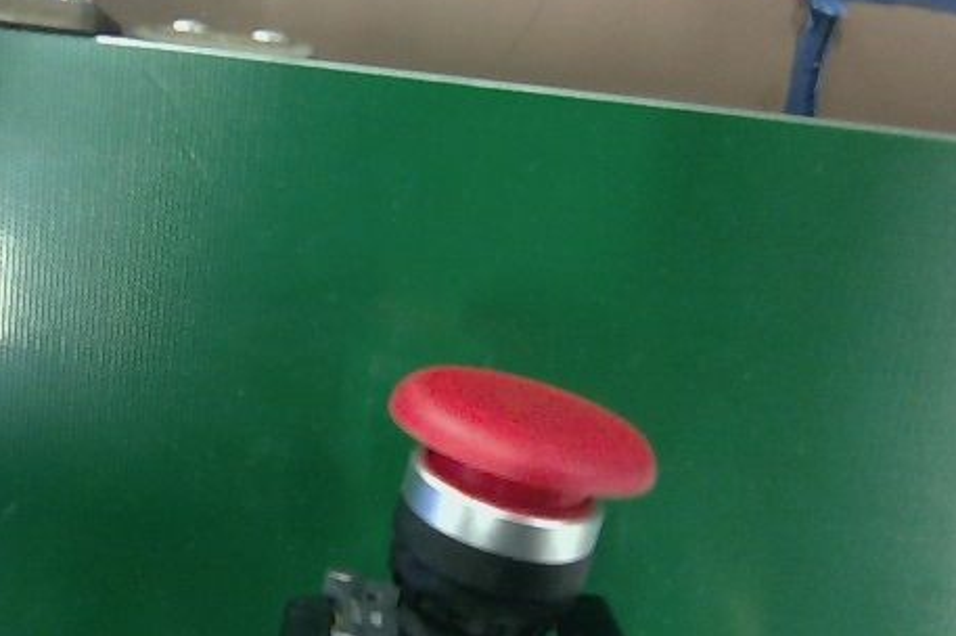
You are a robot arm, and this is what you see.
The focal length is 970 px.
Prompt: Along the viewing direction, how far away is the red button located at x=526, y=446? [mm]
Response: 136 mm from the camera.

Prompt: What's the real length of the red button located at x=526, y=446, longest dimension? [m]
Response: around 0.040 m

